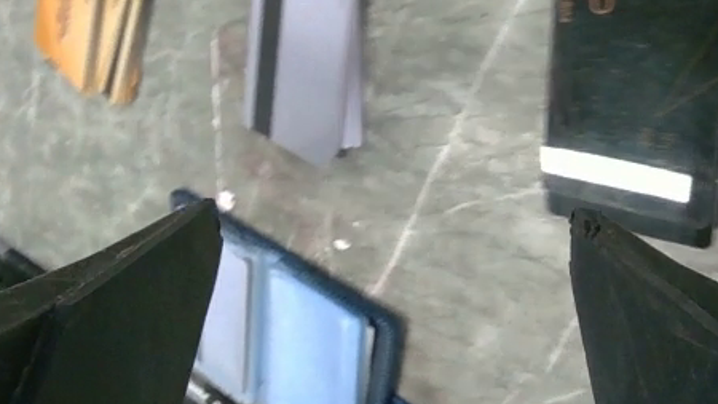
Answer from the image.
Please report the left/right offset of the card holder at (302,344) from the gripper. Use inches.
1.9 to the left
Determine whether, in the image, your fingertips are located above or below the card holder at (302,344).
above
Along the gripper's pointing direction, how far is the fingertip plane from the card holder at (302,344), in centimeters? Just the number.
5.6
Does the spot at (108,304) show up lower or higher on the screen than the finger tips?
lower
